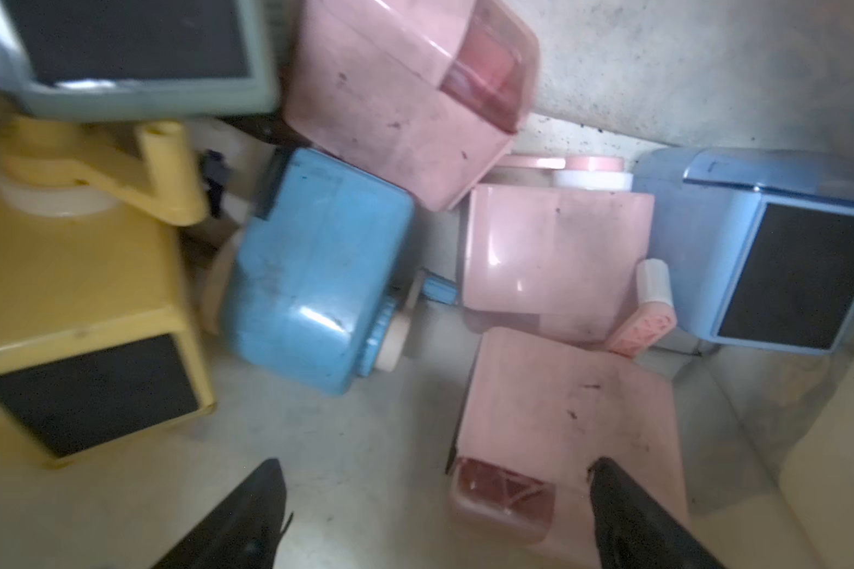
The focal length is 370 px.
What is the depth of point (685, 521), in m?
0.115
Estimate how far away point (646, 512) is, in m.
0.074
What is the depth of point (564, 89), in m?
0.156
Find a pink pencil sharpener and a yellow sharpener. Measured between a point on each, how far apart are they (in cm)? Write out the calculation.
Pink pencil sharpener: at (418, 59), depth ≈ 10.9 cm
Yellow sharpener: at (73, 351), depth ≈ 9.0 cm
Gap across the image ≈ 11.4 cm
Depth gap = 10.9 − 9.0 = 1.9 cm
Straight-line distance = √(gap across the image² + depth gap²) = √(11.4² + 1.9²) = 11.6 cm
